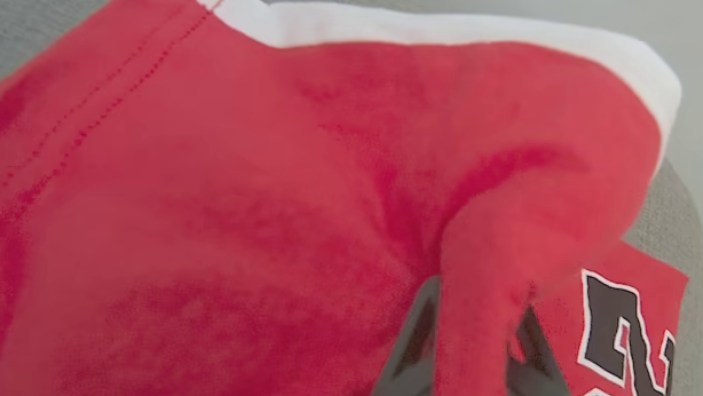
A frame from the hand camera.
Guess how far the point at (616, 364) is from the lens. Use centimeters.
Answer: 20.0 centimeters.
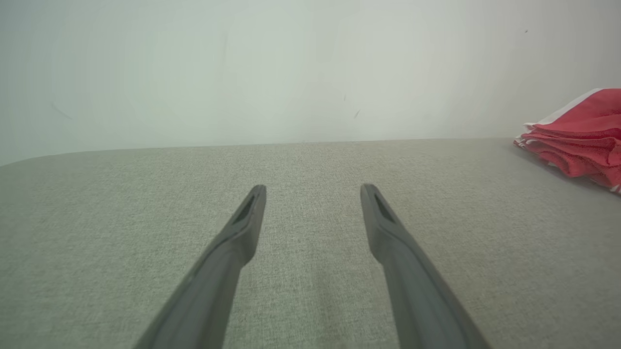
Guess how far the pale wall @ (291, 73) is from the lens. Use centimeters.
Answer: 47.8 centimeters.
